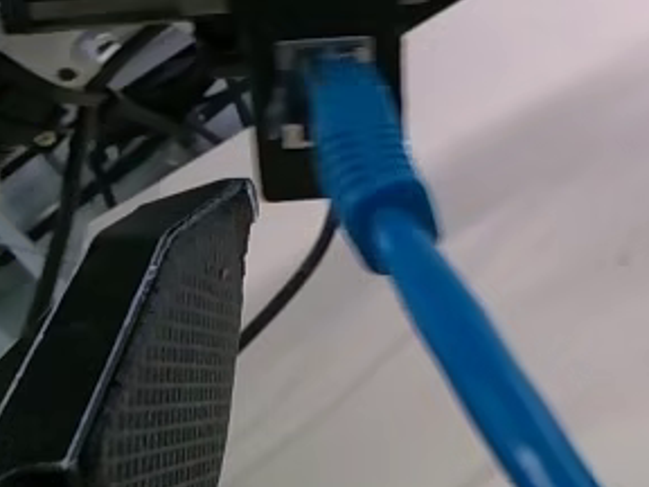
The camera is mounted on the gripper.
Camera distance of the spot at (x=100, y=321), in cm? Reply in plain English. In this image, the depth of the spot at (x=100, y=321) is roughly 7.2 centimeters.
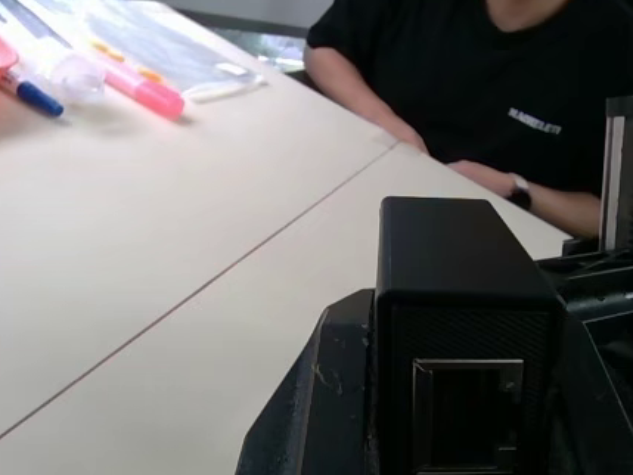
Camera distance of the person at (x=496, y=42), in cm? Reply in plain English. In this image, the depth of the person at (x=496, y=42) is roughly 83.3 centimeters.
